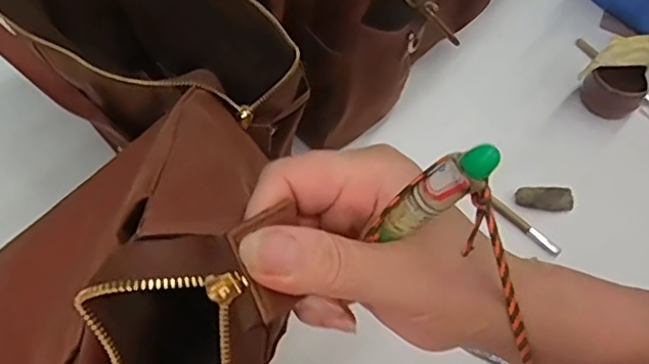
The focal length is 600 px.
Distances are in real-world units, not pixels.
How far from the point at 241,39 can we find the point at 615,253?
498 mm

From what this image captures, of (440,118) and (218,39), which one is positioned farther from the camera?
(440,118)

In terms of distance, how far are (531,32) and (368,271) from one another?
1.881 ft

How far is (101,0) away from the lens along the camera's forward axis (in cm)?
55.2

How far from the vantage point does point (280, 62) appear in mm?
435

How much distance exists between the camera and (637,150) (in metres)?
0.65

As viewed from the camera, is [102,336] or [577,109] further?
[577,109]

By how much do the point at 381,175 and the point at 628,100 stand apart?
50.3 cm

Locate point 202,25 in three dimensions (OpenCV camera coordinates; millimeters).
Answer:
(-99, -127, 488)

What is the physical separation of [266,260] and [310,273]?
15mm

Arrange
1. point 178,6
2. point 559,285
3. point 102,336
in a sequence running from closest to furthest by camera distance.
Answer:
1. point 102,336
2. point 559,285
3. point 178,6

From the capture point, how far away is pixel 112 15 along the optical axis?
1.826 feet

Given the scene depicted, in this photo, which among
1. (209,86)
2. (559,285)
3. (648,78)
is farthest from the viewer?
(648,78)

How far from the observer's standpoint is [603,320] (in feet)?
0.86

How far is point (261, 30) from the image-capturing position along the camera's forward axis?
43.6 cm

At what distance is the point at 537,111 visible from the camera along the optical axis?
0.67 metres

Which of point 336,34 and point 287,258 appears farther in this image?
point 336,34

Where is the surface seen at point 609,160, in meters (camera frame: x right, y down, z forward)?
(0.314, -0.024, 0.663)

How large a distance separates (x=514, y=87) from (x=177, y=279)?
0.56 meters

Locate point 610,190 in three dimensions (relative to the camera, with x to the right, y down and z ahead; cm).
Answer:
(32.0, 1.0, 67.4)

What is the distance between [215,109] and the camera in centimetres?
38.7

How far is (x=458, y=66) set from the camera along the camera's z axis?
66.8 centimetres
